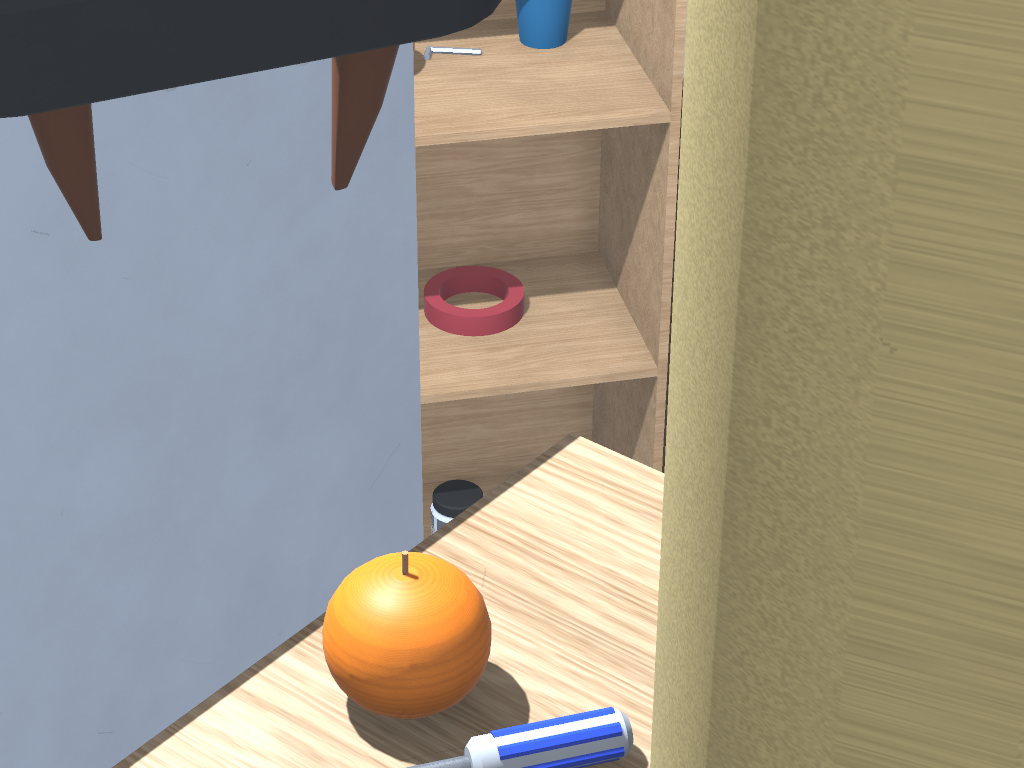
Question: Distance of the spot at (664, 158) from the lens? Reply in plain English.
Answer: Maybe 2.14 meters.

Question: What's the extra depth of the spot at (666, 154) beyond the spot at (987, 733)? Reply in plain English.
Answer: 1.92 meters, approximately.

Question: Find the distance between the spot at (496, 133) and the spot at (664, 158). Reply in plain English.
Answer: Roughly 0.18 meters.

